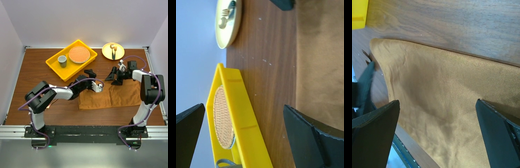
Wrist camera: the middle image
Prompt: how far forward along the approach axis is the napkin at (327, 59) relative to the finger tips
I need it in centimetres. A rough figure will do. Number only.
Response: 5

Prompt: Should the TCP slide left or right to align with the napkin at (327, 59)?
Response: right

